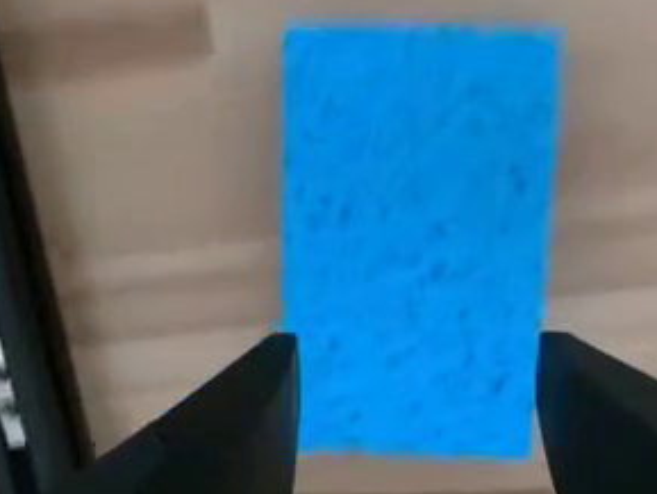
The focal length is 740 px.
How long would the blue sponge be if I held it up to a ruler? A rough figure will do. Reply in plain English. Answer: 102 millimeters.
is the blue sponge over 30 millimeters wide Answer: yes
